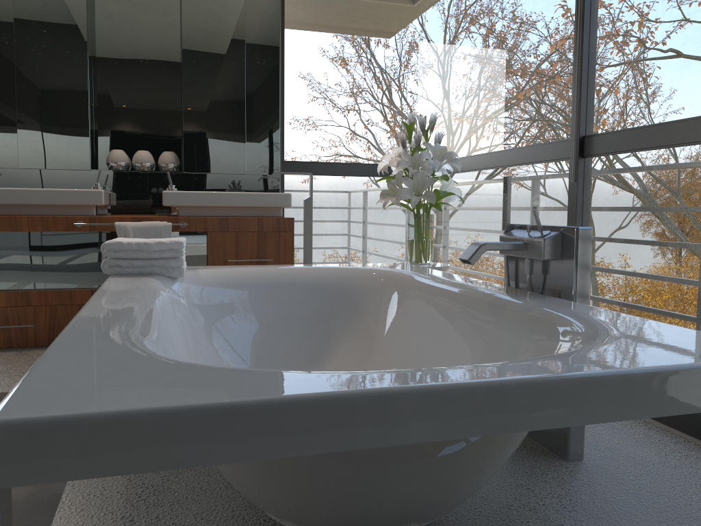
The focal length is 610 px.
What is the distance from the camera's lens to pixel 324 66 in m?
6.75

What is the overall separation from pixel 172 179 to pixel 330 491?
10.1 ft

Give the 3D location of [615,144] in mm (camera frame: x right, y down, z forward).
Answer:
(1049, -446, 2401)

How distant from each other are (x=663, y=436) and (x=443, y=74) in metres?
22.2

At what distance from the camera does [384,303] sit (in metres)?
2.51

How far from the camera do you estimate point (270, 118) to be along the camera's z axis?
13.1 feet

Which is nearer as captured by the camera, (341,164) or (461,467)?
(461,467)

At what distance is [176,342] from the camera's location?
1.97 metres

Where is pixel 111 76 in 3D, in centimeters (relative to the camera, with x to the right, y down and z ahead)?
(-154, -116, 391)

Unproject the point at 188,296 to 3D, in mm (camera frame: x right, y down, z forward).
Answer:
(-629, 155, 2360)

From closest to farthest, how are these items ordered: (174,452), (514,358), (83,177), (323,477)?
(174,452), (323,477), (514,358), (83,177)

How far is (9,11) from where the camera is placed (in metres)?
3.53

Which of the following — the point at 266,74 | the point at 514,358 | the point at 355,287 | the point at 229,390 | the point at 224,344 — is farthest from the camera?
the point at 266,74

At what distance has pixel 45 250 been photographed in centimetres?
330

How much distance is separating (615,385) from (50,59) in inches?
145

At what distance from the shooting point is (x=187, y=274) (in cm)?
245

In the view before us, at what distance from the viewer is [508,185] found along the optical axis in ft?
6.88

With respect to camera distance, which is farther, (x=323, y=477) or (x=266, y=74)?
(x=266, y=74)

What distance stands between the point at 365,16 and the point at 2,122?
7.58m

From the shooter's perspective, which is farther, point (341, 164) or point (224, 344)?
point (341, 164)

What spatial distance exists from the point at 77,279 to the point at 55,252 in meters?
0.19

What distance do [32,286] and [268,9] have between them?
2229mm

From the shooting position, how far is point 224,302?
2.48 m
